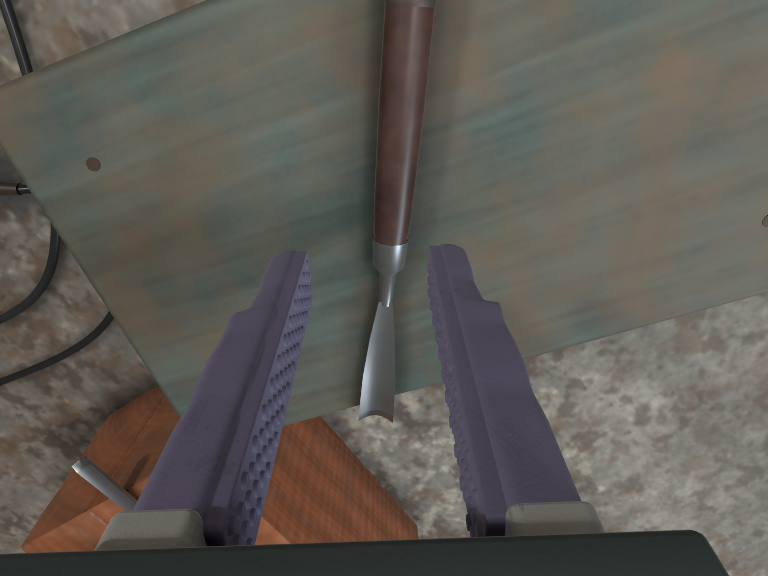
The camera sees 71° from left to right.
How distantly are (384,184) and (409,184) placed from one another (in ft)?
0.033

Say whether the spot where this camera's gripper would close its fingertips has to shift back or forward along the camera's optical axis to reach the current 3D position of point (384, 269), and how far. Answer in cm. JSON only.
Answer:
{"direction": "forward", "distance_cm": 6.7}

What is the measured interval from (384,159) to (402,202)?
1.9 cm

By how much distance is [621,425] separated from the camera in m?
0.499

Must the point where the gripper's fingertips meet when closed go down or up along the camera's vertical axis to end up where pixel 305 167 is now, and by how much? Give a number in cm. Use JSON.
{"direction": "up", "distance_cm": 4.6}

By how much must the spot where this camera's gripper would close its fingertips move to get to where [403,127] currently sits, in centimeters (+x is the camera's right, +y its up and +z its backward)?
(1.2, 5.6, -3.6)

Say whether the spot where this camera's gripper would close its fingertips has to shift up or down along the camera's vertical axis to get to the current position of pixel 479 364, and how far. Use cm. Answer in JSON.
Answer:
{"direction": "down", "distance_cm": 2.0}

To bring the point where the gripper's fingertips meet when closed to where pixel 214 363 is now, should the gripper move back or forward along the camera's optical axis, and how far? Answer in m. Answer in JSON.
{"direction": "back", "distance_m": 0.057}

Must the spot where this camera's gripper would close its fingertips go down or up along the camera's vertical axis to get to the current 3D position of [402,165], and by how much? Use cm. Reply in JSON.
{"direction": "up", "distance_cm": 4.3}

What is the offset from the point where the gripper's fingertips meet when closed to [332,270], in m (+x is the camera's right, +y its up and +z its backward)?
(-0.019, 0.003, -0.083)

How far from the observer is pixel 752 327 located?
0.451m

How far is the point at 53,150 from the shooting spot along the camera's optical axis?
0.226m

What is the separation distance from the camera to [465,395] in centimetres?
9.9

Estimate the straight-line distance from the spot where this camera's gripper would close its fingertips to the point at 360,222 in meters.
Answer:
0.076

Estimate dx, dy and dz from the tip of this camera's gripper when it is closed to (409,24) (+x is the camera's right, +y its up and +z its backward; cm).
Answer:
(1.3, 8.7, -1.9)

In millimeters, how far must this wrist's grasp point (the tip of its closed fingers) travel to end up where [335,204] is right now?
77

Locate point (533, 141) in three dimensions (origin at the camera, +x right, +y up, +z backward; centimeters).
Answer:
(6.2, 6.1, -22.4)

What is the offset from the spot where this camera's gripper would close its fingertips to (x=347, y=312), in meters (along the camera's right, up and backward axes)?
(-0.013, -0.017, -0.093)

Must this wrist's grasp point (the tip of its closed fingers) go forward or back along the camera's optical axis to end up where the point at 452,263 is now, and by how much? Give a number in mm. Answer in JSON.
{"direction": "back", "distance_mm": 19}

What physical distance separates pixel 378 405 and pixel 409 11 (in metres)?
0.184
